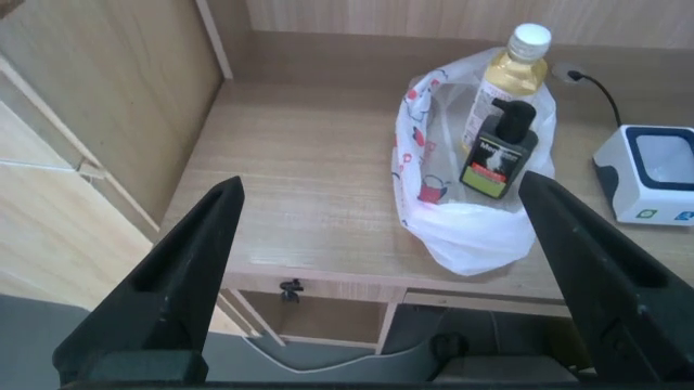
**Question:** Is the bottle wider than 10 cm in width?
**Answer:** Nope

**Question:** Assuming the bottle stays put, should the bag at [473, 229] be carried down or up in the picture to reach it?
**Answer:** Up

